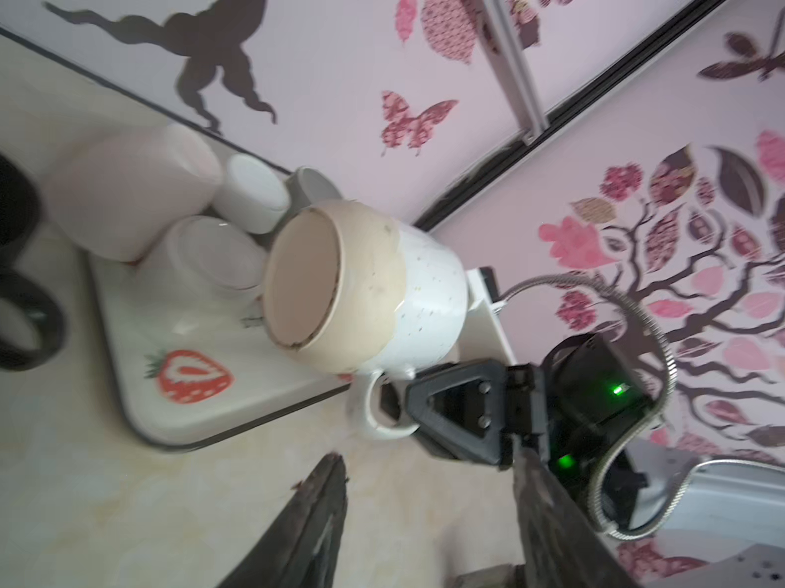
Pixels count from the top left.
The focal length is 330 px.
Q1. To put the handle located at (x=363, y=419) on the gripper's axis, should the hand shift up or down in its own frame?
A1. down

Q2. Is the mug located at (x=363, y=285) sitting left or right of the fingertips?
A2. left

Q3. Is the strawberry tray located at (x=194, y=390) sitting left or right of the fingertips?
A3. left

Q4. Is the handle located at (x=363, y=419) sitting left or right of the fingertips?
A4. left

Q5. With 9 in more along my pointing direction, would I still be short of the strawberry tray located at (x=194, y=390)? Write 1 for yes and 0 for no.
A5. 0

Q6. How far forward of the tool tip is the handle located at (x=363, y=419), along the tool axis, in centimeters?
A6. around 7.3 cm

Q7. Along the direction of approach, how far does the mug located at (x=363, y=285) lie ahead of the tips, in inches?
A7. around 2.9 in

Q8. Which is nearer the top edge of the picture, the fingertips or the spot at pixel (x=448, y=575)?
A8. the fingertips

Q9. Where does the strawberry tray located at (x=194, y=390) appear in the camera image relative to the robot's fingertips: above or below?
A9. above

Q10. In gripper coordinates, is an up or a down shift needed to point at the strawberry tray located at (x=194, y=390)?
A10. down

